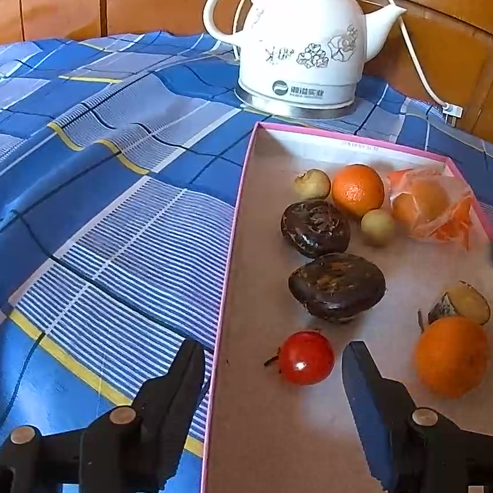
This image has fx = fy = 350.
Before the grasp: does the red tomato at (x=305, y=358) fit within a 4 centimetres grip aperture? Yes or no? yes
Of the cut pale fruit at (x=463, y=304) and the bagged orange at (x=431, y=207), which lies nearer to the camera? cut pale fruit
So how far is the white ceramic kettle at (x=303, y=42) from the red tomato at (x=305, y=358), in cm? 31.1
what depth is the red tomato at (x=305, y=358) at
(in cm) 15.1
